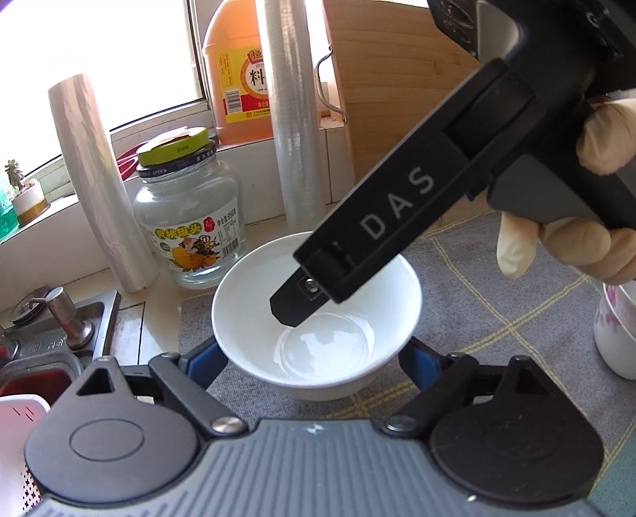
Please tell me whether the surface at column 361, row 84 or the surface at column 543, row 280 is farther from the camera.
surface at column 361, row 84
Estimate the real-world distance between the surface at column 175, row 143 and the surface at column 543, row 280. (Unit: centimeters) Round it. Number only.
38
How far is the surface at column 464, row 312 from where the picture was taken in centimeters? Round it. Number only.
23
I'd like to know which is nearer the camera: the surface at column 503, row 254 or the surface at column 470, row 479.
surface at column 470, row 479
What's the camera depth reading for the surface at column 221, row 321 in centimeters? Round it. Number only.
14
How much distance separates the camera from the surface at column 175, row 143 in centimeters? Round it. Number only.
21
